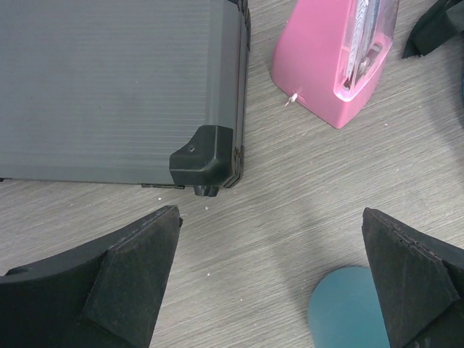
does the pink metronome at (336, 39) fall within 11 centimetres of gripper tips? No.
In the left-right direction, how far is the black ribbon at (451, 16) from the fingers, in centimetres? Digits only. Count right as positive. 17.7
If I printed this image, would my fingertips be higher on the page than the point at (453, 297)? Yes.
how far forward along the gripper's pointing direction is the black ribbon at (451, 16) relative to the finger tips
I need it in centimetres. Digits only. 23.2
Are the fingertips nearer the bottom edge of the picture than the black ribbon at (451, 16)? Yes.
